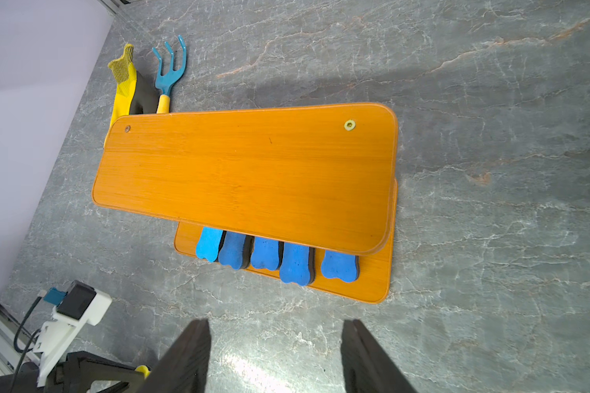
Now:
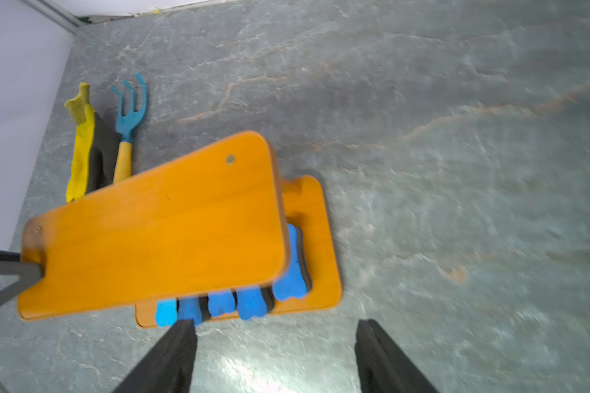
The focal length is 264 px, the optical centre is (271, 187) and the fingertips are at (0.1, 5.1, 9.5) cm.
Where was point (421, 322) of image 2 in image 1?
[451, 222]
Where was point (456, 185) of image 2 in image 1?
[480, 105]
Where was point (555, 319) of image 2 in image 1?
[574, 207]
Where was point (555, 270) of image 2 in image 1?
[573, 166]
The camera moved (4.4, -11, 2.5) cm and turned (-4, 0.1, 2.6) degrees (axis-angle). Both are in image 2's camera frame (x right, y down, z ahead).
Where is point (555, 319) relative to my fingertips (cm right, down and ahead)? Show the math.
In image 1: (574, 207)
Lens distortion: small
With the camera's turn undone = (574, 207) rotated by (4, -0.1, -2.6) degrees = (573, 175)
Parallax in y = 175 - 319 = -144 px
Pixels from centre = 175 - 187 = -12 px
Depth = (focal length * move down - pixels from centre * move ahead) / parallax = (264 * (-11) - (-12) * 2.5) / (-144) = (-2904 - (-30)) / (-144) = -2874 / (-144) = 20.0 cm
Right of the camera ≈ 21.5 cm
Down from the camera ≈ 9.4 cm
Offset = (right, down, depth) - fingertips = (21.5, 9.4, 20.0) - (0.1, 5.1, 9.5) = (21.4, 4.3, 10.5) cm
Between the fingers? no
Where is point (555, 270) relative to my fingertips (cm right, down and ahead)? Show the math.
In image 1: (573, 166)
Lens distortion: small
With the camera's turn undone = (573, 166) rotated by (4, -0.1, -2.6) degrees = (573, 134)
Parallax in y = 134 - 270 = -136 px
Pixels from centre = 134 - 187 = -53 px
Depth = (focal length * move down - pixels from centre * move ahead) / parallax = (264 * (-11) - (-53) * 2.5) / (-136) = (-2904 - (-132.5)) / (-136) = -2771.5 / (-136) = 20.4 cm
Right of the camera ≈ 22.0 cm
Down from the camera ≈ 6.0 cm
Offset = (right, down, depth) - fingertips = (22.0, 6.0, 20.4) - (0.1, 5.1, 9.5) = (21.9, 0.9, 10.9) cm
Between the fingers? no
